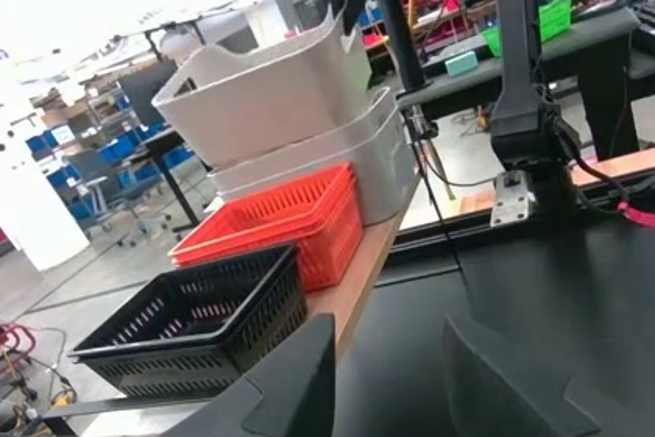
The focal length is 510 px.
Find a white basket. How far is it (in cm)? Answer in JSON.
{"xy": [283, 92], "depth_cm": 44.7}
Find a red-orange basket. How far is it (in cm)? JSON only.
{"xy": [303, 220], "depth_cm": 39.1}
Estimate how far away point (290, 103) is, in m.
0.454
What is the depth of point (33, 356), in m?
3.316
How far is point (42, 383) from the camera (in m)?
2.989
